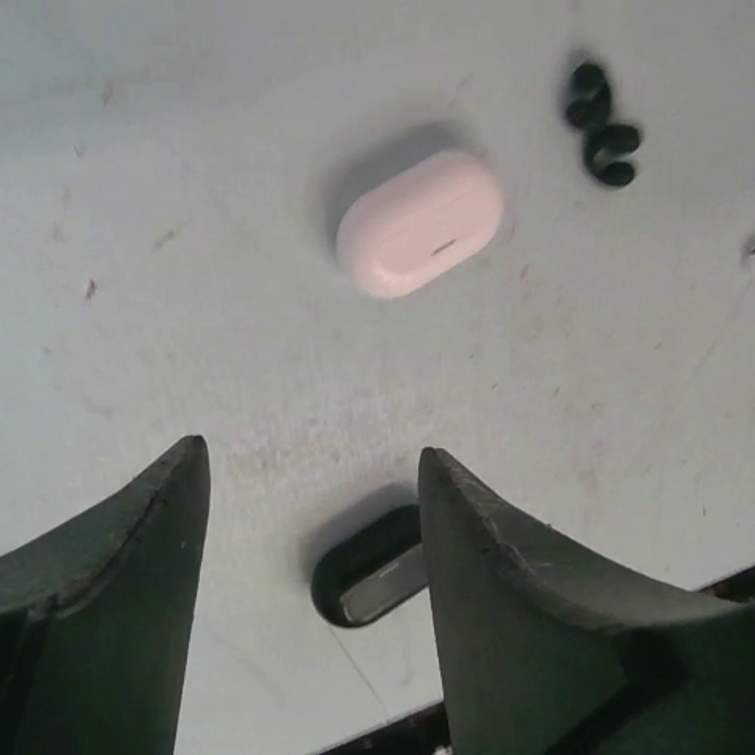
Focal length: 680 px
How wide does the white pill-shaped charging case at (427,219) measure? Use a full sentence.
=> The real-world width of the white pill-shaped charging case at (427,219) is close to 1.5 inches.
